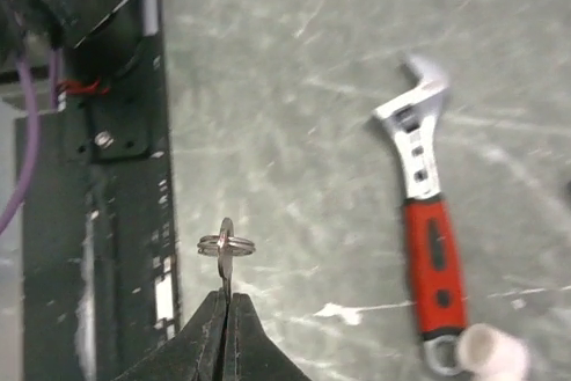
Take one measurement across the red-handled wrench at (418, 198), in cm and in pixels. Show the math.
Real span ≈ 25.1 cm
Opposite edges: (408, 58), (432, 370)
Apparent span = √((432 - 408)² + (370 - 58)²) = 313 px
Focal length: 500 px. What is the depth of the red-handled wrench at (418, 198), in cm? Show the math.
Depth = focal length · real span / apparent span = 500 · 25.1 / 313 = 40.1 cm
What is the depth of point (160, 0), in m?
0.455
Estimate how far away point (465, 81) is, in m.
0.421
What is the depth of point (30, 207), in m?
0.409
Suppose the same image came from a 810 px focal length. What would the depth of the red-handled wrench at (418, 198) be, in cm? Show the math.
Depth = focal length · real span / apparent span = 810 · 25.1 / 313 = 65.0 cm
